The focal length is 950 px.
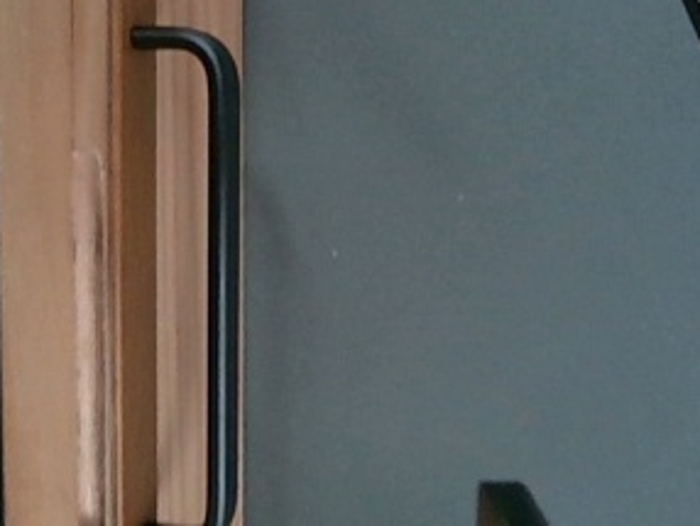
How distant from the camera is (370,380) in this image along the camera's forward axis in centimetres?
42.6

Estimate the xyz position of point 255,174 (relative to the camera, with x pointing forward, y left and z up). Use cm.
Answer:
(41.8, 4.2, 4.0)

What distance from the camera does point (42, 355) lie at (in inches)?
9.21

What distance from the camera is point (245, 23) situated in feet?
1.33

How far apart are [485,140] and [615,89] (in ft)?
0.18

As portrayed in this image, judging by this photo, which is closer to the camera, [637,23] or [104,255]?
[104,255]

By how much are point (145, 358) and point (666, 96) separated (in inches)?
8.96

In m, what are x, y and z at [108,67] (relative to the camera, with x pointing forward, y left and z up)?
(0.265, 0.070, 0.057)

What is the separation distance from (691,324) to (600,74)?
0.11m

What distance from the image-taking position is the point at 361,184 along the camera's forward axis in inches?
16.14

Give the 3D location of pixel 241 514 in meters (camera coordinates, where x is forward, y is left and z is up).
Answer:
(0.442, 0.051, -0.115)

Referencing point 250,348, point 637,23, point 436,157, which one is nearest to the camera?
point 637,23

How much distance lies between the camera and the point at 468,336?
1.358 ft

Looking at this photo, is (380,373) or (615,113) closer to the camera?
(615,113)

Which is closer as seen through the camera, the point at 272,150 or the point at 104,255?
the point at 104,255

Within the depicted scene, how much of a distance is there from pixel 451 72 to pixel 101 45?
177mm

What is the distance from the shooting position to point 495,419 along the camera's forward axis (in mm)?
418

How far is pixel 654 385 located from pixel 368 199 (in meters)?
0.14

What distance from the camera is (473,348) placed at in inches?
16.32

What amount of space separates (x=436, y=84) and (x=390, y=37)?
2.8cm

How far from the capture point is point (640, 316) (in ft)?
1.31

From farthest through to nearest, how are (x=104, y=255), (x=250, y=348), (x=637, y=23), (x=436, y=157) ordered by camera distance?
1. (x=250, y=348)
2. (x=436, y=157)
3. (x=637, y=23)
4. (x=104, y=255)

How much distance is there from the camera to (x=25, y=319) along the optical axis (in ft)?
0.73
